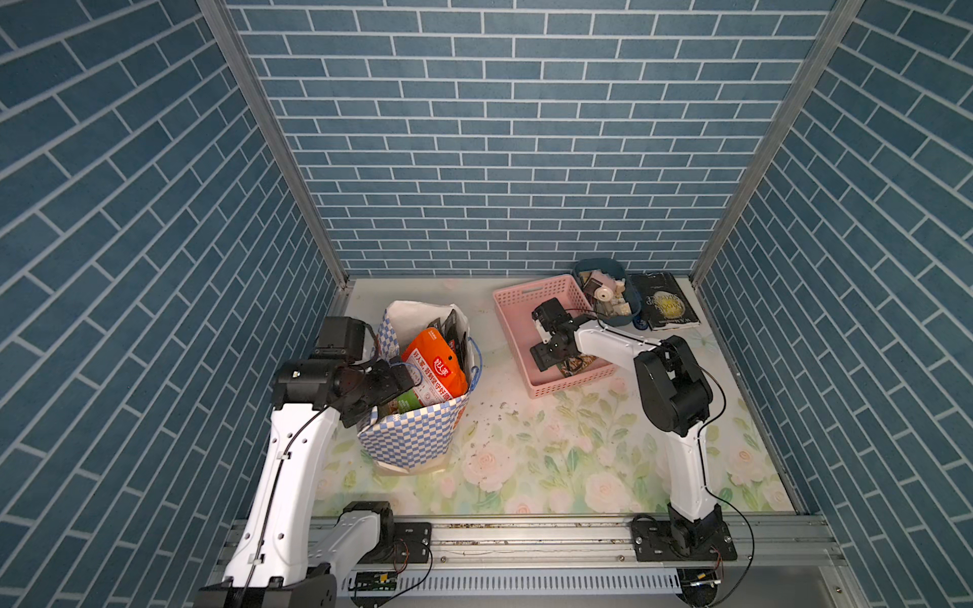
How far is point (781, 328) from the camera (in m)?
0.902
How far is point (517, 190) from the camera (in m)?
1.031
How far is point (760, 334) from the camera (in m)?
0.975
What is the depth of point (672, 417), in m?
0.560
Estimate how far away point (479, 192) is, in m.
1.034
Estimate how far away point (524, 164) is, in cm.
96.8
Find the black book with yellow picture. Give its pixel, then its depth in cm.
(663, 305), 114.5 cm
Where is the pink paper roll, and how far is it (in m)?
(604, 294), 1.106 m
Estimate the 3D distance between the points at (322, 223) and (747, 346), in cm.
126.0
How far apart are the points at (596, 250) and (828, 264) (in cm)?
57.2
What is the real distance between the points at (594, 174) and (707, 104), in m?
0.288
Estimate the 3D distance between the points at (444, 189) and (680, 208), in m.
0.672
